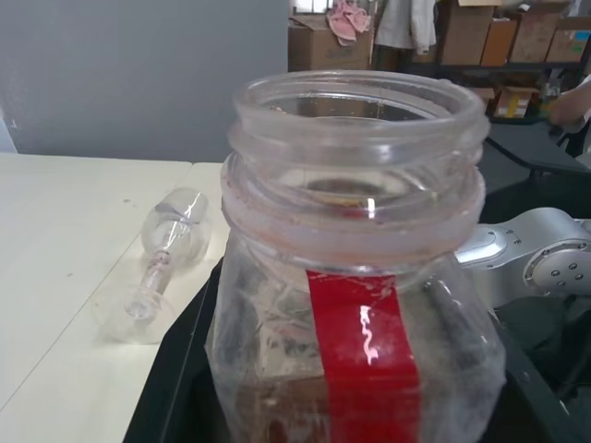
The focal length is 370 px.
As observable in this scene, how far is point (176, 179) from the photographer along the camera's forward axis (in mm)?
575

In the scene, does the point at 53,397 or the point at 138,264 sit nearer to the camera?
the point at 53,397

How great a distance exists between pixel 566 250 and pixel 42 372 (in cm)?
40.4

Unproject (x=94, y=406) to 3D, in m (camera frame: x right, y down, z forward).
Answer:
(-0.146, 0.134, 0.261)

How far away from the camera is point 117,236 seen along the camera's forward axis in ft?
1.428

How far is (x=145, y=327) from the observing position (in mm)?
302

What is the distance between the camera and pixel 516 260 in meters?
0.262

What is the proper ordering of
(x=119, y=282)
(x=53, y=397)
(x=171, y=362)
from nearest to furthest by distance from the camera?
(x=171, y=362), (x=53, y=397), (x=119, y=282)

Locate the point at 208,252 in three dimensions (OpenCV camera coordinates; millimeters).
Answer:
(-98, 34, 412)

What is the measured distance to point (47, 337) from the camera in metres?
0.310

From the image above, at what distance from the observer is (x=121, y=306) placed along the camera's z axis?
0.968ft

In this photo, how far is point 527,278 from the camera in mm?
267

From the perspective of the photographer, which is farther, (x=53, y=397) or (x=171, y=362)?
(x=53, y=397)

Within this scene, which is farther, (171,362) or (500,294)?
(500,294)

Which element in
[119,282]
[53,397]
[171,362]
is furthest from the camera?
[119,282]

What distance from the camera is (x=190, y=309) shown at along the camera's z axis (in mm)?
72

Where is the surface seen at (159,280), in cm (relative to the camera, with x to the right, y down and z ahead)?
(-13.1, 5.5, 35.0)

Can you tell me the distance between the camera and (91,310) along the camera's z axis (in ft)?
1.099

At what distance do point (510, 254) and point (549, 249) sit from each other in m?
0.026

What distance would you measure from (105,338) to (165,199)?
0.485 ft

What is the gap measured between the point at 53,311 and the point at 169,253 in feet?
0.378

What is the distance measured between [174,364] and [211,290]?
0.049ft

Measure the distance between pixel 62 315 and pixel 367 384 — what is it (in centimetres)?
35.4
